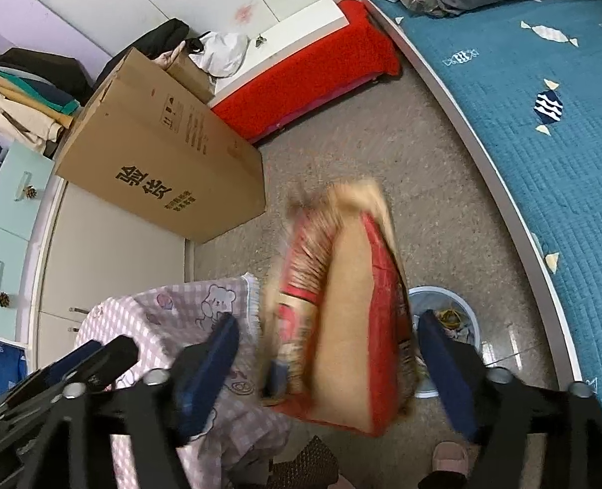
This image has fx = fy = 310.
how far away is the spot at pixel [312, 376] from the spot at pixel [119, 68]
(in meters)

1.072 m

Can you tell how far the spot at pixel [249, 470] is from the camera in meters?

0.454 m

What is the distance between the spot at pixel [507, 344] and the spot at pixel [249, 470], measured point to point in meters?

0.728 m

